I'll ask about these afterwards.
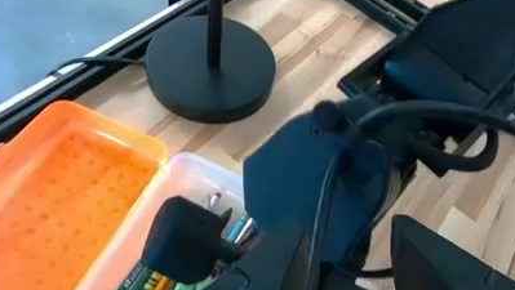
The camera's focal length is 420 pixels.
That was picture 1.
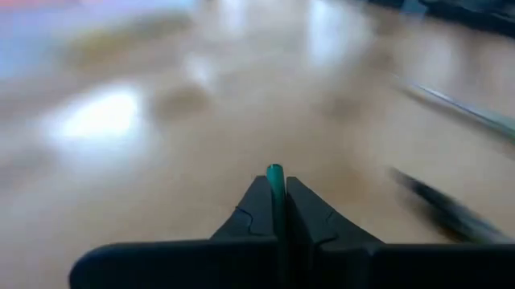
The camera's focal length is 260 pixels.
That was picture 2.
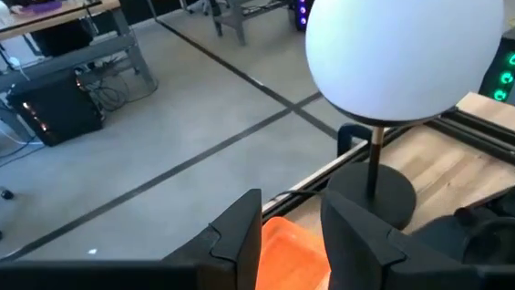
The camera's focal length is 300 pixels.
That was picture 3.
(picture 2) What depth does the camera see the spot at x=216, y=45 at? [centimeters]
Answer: About 16.7 centimeters
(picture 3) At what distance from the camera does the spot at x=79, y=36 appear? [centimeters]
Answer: About 253.9 centimeters
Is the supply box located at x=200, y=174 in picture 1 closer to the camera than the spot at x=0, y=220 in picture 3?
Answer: Yes
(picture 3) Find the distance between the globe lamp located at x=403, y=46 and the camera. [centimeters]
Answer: About 27.4 centimeters
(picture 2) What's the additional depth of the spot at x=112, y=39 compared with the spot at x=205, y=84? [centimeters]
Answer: About 2.8 centimeters
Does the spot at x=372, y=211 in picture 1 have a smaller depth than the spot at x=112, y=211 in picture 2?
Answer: No
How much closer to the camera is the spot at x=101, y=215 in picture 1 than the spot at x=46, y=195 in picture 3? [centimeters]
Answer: 161.2 centimeters
